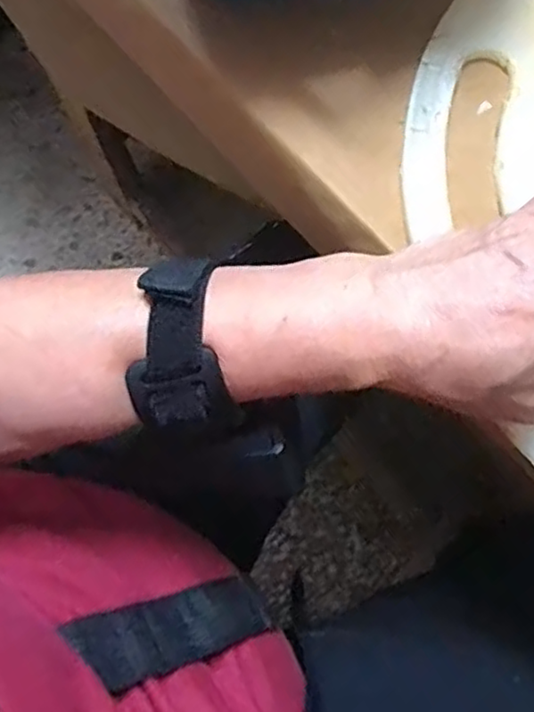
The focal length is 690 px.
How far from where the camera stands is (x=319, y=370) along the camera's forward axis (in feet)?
0.861

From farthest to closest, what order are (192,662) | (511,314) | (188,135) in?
(188,135) > (192,662) > (511,314)

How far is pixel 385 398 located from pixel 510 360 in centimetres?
26.8

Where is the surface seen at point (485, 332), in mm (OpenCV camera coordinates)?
(77, -10, 244)

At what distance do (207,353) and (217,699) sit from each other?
0.157 m

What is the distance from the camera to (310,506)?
50.3 cm

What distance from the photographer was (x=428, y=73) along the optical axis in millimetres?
310

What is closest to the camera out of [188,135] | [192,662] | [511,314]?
[511,314]

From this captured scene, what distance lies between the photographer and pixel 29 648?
0.762 ft

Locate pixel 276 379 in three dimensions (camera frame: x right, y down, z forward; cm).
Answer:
(0.4, 0.7, 26.5)

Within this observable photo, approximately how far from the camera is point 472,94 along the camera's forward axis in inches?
12.38

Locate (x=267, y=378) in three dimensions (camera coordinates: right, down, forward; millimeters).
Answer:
(0, 6, 264)

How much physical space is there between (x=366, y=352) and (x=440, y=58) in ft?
0.519

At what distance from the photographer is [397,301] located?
0.257 m

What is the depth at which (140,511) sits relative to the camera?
415 mm

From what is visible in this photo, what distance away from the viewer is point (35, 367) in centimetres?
26.0

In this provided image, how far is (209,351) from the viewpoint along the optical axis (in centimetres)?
26.3

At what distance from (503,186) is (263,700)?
25.6 cm

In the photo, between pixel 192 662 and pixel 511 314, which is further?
pixel 192 662

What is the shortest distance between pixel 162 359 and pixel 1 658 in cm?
10.2

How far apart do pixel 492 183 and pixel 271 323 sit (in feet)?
0.442

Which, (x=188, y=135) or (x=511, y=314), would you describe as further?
(x=188, y=135)

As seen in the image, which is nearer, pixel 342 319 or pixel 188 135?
pixel 342 319
